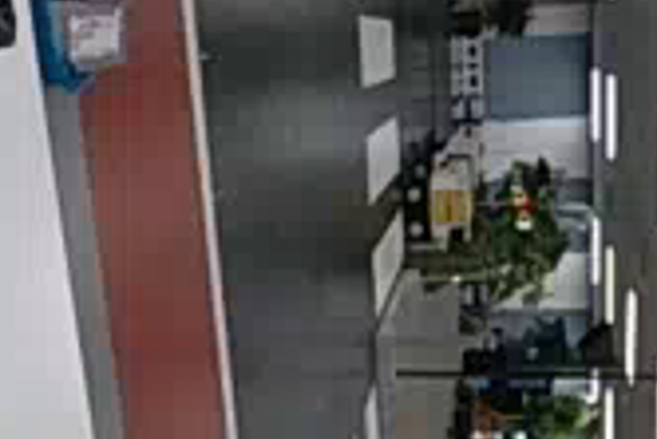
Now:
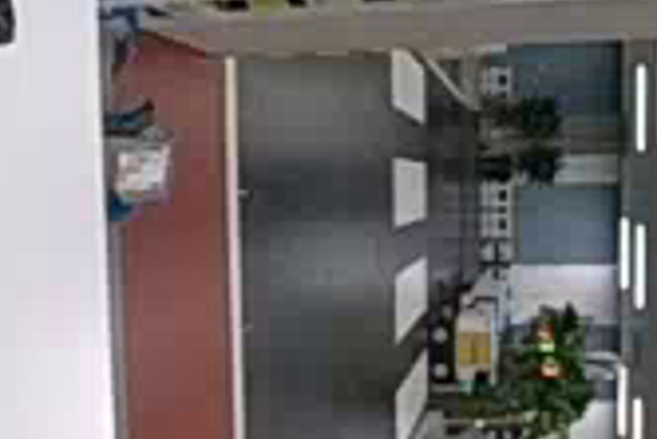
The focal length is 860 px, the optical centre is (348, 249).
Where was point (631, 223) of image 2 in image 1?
[602, 73]
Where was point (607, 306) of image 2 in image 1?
[579, 159]
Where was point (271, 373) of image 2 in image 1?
[245, 240]
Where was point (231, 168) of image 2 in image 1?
[189, 31]
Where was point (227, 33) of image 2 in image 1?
out of view
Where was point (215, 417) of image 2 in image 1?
[192, 284]
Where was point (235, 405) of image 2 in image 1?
[211, 272]
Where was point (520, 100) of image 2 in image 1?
out of view
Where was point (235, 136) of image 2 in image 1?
out of view
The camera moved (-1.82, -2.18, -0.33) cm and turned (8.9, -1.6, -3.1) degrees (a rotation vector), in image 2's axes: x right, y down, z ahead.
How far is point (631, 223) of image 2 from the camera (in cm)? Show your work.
Match in image 1: (602, 73)
Lens distortion: small
Corrected for the turn = (602, 73) rotated by (-8.9, 1.6, 3.1) degrees = (629, 222)
Disparity in x = 629 − 631 = -2 px, too small to triangulate
Estimated depth ≈ 914.6 cm
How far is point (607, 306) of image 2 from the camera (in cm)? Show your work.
Match in image 1: (579, 159)
Lens distortion: small
Corrected for the turn = (579, 159) rotated by (-8.9, 1.6, 3.1) degrees = (605, 306)
Disparity in x = 605 − 607 = -2 px, too small to triangulate
Estimated depth ≈ 940.5 cm
